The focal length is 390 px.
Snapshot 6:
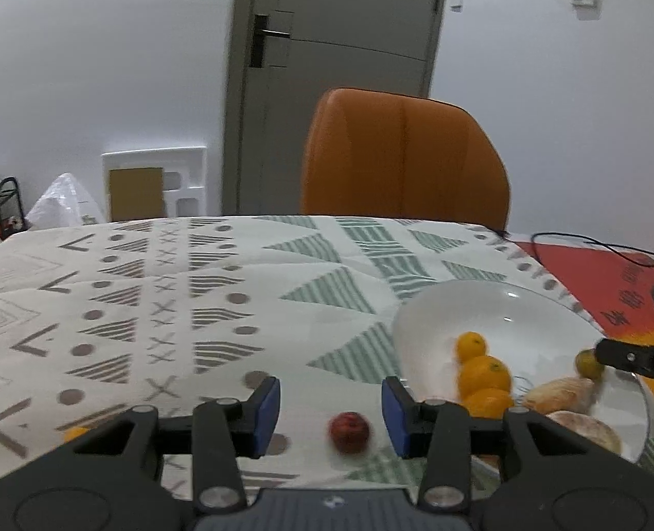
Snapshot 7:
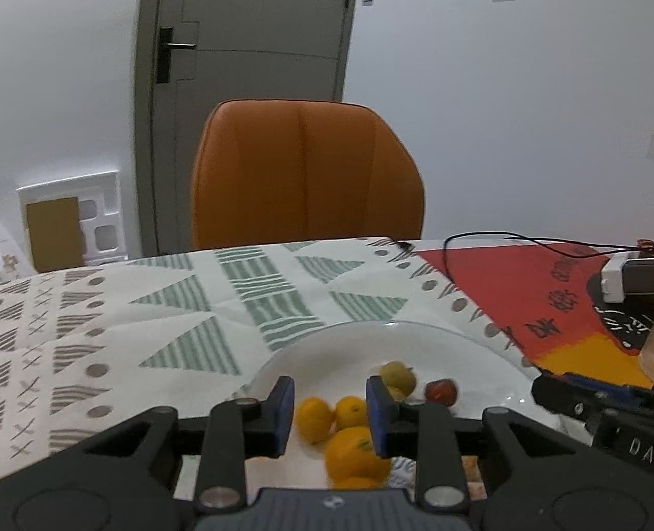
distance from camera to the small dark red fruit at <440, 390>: 24.2 cm
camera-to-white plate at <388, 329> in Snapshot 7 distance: 28.5 cm
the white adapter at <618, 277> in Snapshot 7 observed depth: 43.8 cm
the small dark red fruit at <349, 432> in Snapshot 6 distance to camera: 19.7 cm
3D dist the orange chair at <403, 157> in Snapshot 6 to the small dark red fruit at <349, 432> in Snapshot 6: 66.7 cm
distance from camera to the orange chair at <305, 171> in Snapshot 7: 73.5 cm
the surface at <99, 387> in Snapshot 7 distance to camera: 23.4 cm
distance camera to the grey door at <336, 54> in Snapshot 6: 144.6 cm
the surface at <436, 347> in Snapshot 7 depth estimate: 28.0 cm
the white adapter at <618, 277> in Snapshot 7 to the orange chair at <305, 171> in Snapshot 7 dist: 58.5 cm
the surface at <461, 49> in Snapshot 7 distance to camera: 96.4 cm
